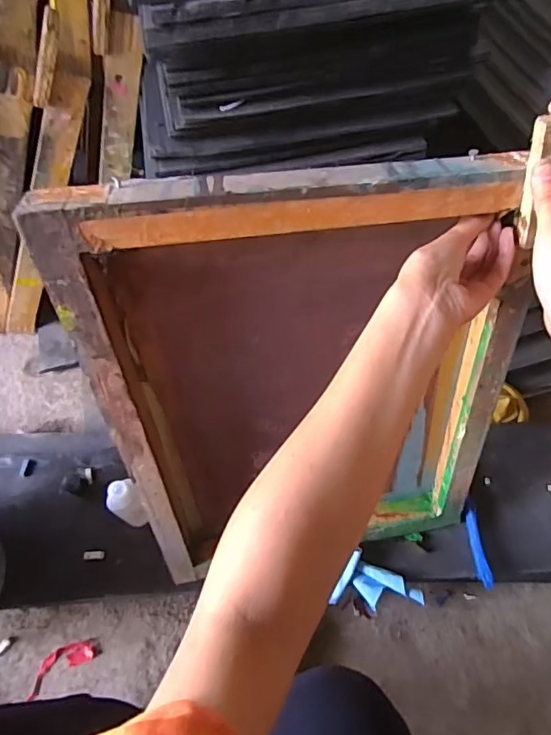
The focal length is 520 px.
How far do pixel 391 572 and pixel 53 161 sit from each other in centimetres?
64.6

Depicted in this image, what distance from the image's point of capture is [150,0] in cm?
36.0

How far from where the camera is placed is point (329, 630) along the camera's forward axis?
63.3 centimetres

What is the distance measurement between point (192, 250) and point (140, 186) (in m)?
0.06

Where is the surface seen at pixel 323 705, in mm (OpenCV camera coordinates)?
(34, 228, 344)

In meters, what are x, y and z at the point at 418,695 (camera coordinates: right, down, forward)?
(0.174, 0.393, 0.598)

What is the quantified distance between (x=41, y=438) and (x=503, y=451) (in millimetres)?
637

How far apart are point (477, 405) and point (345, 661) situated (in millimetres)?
367

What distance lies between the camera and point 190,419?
49.2 centimetres

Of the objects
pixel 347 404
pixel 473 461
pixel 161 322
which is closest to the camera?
pixel 347 404

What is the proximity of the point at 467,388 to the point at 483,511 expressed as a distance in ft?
0.87

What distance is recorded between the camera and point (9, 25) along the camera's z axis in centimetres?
62.3

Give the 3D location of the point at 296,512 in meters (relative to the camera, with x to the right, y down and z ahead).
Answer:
(0.012, 0.073, 0.258)

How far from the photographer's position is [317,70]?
47.1 centimetres

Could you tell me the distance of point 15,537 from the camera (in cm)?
70.0

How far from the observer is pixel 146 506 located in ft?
1.71

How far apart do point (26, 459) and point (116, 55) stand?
0.50m

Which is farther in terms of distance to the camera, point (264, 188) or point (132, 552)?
point (132, 552)

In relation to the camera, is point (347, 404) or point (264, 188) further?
point (264, 188)

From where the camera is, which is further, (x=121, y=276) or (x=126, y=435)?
(x=126, y=435)

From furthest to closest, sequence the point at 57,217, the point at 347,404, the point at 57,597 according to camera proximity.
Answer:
the point at 57,597 > the point at 57,217 > the point at 347,404

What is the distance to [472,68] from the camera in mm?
473

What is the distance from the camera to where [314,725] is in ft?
1.10
